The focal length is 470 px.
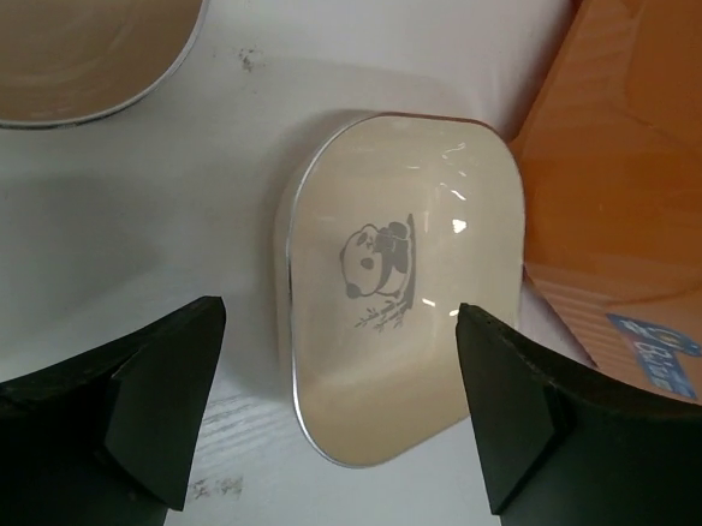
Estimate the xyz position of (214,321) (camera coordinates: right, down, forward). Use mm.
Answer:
(-41, 18, 144)

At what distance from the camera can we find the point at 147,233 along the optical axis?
158 millimetres

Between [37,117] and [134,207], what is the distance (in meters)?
0.036

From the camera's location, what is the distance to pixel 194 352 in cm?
12.6

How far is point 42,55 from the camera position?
126mm

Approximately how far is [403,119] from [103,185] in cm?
12.5

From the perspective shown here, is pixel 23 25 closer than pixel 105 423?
No

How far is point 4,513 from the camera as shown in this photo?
63 mm

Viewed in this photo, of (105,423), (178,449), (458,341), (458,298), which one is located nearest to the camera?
(105,423)

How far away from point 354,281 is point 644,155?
0.139 meters

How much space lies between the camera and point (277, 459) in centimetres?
20.6

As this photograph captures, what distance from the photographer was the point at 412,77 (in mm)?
225

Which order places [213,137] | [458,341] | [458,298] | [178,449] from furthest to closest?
1. [458,298]
2. [213,137]
3. [458,341]
4. [178,449]

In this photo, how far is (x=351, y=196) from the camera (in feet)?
0.691

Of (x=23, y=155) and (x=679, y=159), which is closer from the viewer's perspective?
(x=23, y=155)

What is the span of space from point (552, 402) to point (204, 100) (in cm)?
14.5

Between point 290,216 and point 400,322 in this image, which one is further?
point 400,322

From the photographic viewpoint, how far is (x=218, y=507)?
0.190 metres

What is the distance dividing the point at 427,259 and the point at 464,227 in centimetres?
3.2

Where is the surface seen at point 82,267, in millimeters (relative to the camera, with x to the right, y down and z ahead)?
(-84, 1, 147)

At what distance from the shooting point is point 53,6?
5.01 inches

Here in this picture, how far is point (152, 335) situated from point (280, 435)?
11.4 centimetres

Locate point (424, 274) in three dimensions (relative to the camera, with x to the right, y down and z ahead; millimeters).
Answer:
(39, 6, 250)
